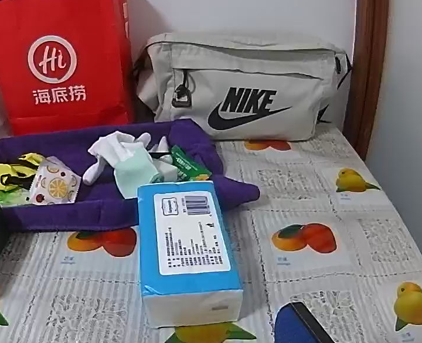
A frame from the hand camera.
**What is the true 3D distance from the point at (130, 296) to the green packet at pixel (188, 165)?**
Approximately 21.0 centimetres.

**What's the camera's distance to the point at (250, 30)?**
Roughly 66.7 centimetres.

**How far do you reckon the point at (250, 30) is from the point at (134, 317)?**
approx 55.8 centimetres

**What distance is the green packet at pixel (188, 165) from the camera at?**
It's roughly 50.2 centimetres from the lens.

**Which is nearest the camera out of the point at (344, 49) and the point at (301, 234)?**
The point at (301, 234).

**Seen from the camera, which is farther off, the point at (130, 296) or the point at (391, 225)?**
Looks like the point at (391, 225).

**Let me know the depth of the point at (355, 297).**
36.2 centimetres, roughly.

**How far back from the lens is the point at (134, 317)?**
I'd estimate 32.9 centimetres.

